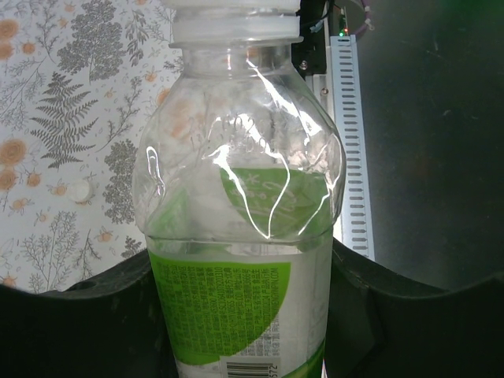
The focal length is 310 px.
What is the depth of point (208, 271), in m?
0.07
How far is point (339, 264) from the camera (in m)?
0.09
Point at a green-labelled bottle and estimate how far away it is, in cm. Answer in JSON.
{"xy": [236, 236], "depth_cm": 6.8}
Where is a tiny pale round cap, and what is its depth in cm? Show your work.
Position in the image: (79, 190)
Edges: (69, 195), (91, 187)
Apparent size = sqrt((91 - 69)^2 + (195 - 187)^2) = 23 px
Real size ≈ 3.1 cm
Distance from the camera = focal length * real size / apparent size = 310 * 3.1 / 23 = 41.8 cm
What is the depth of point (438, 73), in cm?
46.1
